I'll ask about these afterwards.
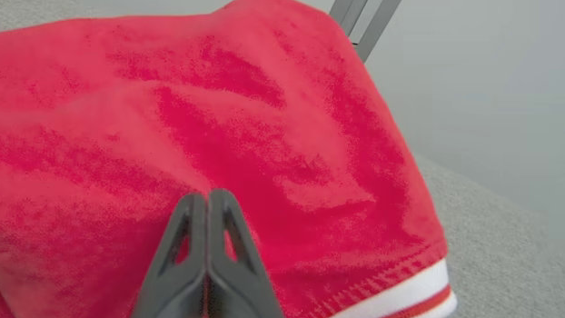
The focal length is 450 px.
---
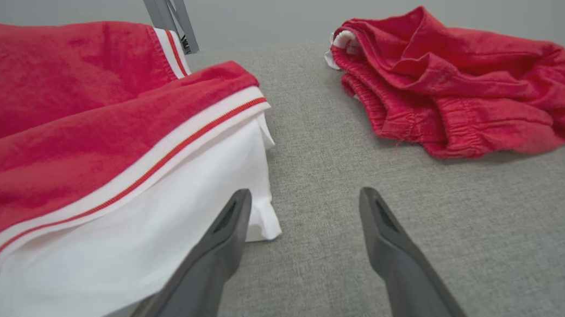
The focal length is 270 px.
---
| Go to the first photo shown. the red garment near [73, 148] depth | 4.5 inches |
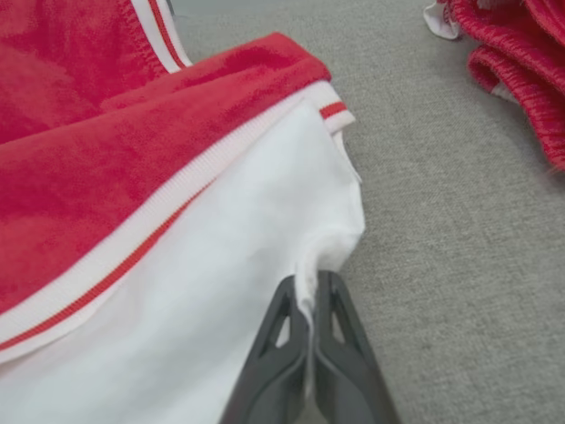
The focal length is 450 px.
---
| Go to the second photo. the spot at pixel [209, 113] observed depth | 5.9 inches |
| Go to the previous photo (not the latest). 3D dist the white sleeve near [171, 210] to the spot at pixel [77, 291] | 1.8 inches |
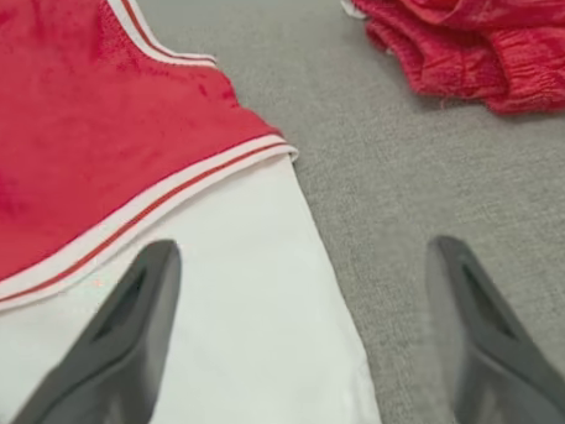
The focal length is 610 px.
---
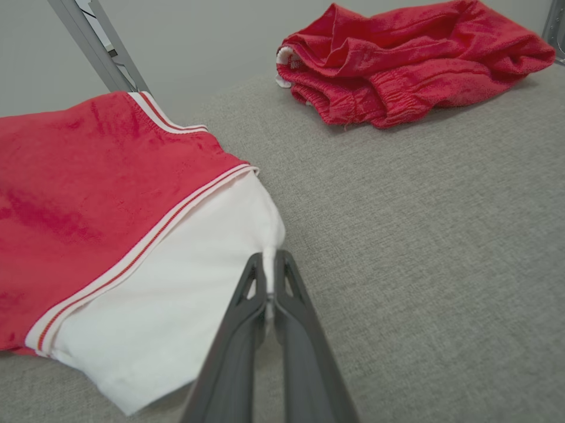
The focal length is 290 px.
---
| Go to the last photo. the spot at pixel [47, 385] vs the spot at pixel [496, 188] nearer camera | the spot at pixel [47, 385] |
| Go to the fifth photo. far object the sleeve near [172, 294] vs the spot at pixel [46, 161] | the spot at pixel [46, 161] |
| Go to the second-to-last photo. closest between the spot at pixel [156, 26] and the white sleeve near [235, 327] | the white sleeve near [235, 327] |
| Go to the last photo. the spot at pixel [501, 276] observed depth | 4.8 inches |
